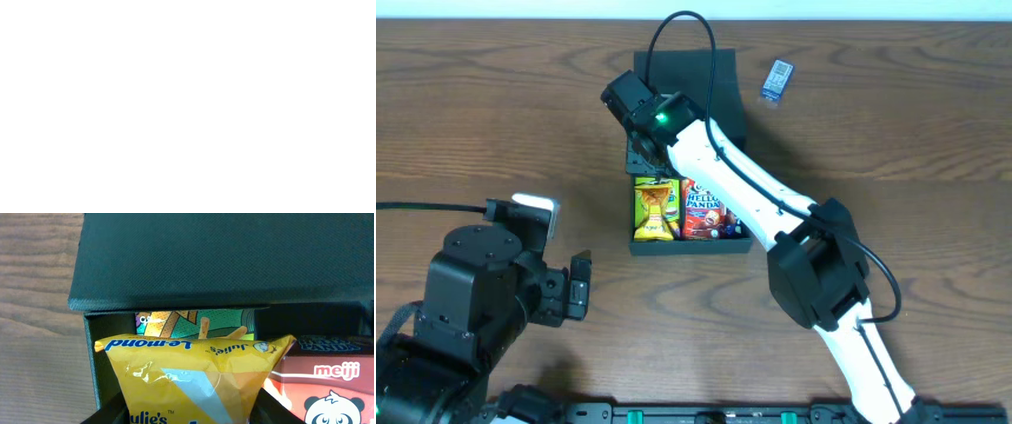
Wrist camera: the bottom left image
[request] which is nearer, the lid located at (209, 256) or point (38, 222)
[reply] lid located at (209, 256)
[request] How far does the yellow packet located at (197, 369) lie from the point of view of this shot? Answer in cm. Leave out the unit.
[reply] 6.6
[request] Is point (33, 231) more distant from the camera than 8 cm? Return a boolean.
[reply] True
